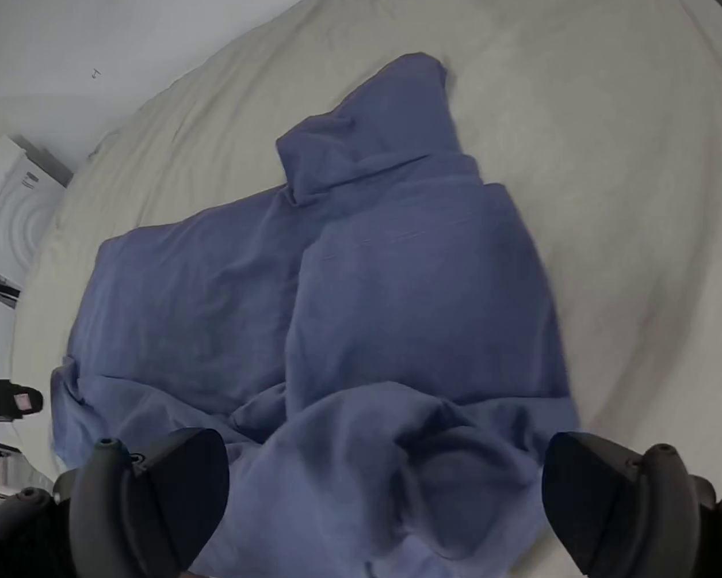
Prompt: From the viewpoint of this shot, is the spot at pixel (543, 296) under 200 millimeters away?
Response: Yes

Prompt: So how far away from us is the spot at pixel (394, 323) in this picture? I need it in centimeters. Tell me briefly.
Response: From the viewpoint of this photo, the spot at pixel (394, 323) is 17.5 centimeters away.

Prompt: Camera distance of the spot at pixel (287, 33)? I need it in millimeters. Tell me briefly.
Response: Along the camera's viewing axis, the spot at pixel (287, 33) is 512 millimeters out.

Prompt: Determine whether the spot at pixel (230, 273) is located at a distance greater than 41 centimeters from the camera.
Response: No

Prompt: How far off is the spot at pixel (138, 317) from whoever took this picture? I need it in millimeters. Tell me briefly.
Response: Seen from the camera, the spot at pixel (138, 317) lies at a depth of 294 millimeters.

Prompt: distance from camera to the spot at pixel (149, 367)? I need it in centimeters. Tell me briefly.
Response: Seen from the camera, the spot at pixel (149, 367) lies at a depth of 26.1 centimeters.

